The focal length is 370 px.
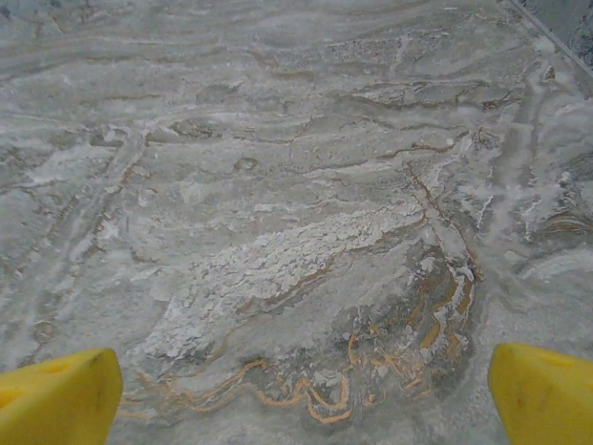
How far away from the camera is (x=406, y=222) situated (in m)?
0.20

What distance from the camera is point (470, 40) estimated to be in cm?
27.9

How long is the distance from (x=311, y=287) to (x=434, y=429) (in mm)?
77

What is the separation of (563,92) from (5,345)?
0.35 metres

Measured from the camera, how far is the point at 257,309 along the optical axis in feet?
0.58

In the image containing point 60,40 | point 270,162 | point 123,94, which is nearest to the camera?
point 270,162

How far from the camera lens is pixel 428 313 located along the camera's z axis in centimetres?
16.7

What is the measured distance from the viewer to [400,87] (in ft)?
0.84

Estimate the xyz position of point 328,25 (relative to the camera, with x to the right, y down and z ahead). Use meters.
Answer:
(0.026, -0.165, 0.310)

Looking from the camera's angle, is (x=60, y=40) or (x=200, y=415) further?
(x=60, y=40)

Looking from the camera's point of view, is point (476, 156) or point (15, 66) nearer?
point (476, 156)

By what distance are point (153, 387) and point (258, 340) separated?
49 mm

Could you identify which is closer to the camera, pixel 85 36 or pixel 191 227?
pixel 191 227

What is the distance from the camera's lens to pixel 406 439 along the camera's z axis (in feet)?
0.46

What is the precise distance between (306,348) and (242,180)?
106mm

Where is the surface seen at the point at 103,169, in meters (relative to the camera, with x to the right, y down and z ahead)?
(-0.124, -0.034, 0.240)

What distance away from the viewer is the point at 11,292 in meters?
0.20

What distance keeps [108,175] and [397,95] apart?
0.20 m

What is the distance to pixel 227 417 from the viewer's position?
15.1 centimetres

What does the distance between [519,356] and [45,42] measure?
427mm

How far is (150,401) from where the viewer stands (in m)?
0.16

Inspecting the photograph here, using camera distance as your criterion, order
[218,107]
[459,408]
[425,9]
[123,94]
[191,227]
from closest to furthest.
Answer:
1. [459,408]
2. [191,227]
3. [218,107]
4. [123,94]
5. [425,9]

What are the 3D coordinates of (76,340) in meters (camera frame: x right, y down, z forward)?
(-0.104, 0.056, 0.177)
